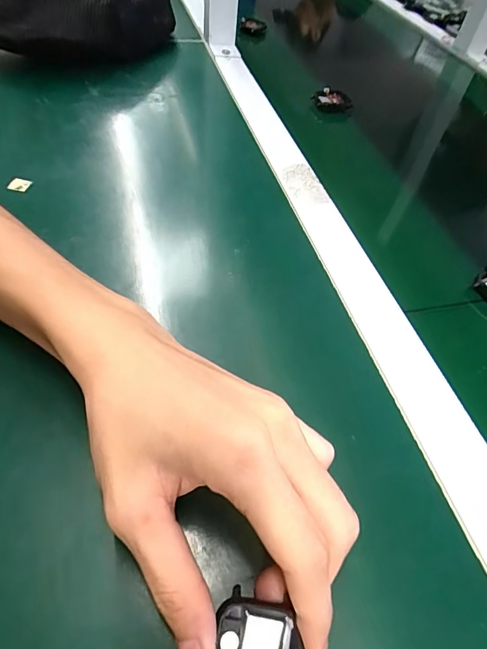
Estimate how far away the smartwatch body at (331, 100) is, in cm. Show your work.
Opposite edges: (311, 100), (351, 100)
Actual size ≈ 4.9 cm
Apparent size = 351 − 311 = 40 px
Focal length ≈ 400 px
Depth = focal length × actual size / apparent size = 400 × 4.9 / 40 = 49.0 cm
